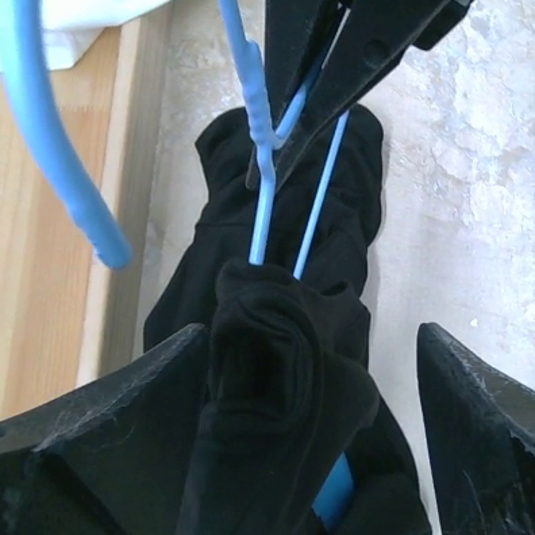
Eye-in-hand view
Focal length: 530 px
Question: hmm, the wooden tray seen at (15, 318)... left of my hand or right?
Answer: left

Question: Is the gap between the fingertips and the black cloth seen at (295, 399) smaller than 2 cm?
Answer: no

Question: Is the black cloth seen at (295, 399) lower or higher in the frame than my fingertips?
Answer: lower

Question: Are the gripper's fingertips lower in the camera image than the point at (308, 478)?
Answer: no

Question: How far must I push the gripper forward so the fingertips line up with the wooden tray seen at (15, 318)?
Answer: roughly 155 mm

